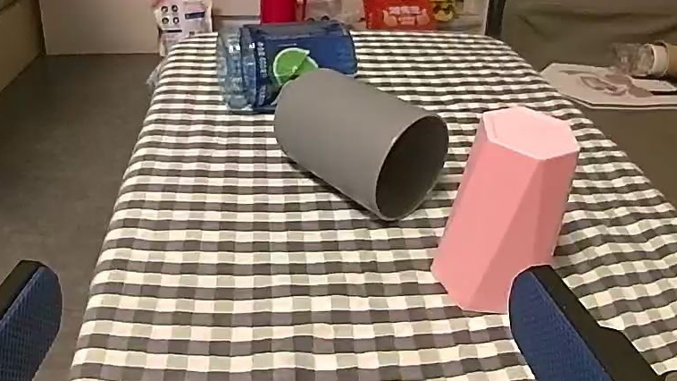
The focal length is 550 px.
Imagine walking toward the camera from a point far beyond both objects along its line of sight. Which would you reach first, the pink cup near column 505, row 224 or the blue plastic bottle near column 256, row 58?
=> the blue plastic bottle
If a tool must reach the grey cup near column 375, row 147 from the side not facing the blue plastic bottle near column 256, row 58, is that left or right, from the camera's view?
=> right
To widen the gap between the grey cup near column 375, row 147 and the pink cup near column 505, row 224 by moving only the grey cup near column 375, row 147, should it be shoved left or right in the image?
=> left
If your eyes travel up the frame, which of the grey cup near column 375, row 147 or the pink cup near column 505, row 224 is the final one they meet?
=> the grey cup
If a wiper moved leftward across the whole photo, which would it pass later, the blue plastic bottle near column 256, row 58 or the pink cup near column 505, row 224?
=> the blue plastic bottle
